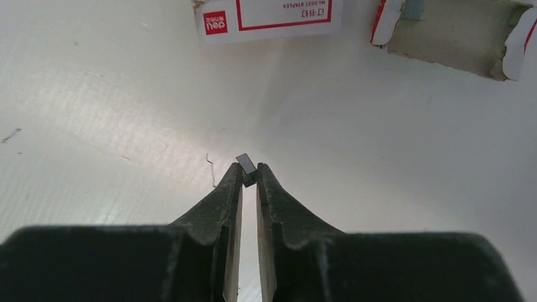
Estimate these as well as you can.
Query: how far to the staples from the fingertips
Write numbers in words.
Result: Eight centimetres
